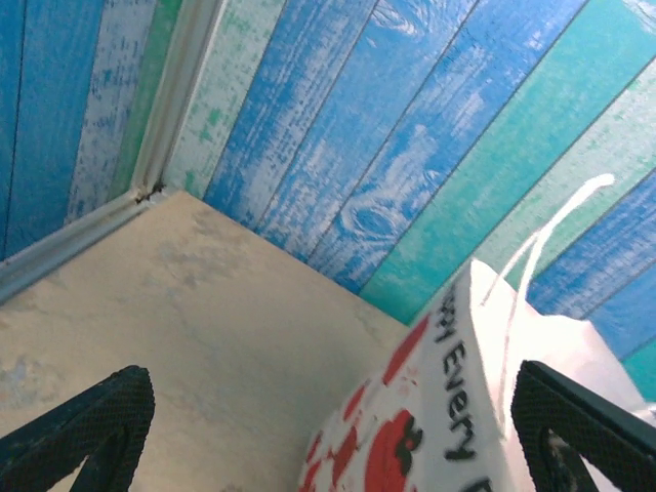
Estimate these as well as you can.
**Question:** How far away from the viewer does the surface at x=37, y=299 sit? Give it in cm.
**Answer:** 37 cm

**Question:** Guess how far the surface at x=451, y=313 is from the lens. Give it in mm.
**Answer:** 237 mm

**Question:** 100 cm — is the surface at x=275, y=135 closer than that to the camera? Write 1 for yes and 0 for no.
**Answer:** 1

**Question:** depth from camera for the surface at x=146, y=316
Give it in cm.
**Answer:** 42 cm

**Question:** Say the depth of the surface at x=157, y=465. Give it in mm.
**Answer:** 323 mm

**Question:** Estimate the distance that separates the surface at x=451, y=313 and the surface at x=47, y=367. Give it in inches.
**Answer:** 13 in

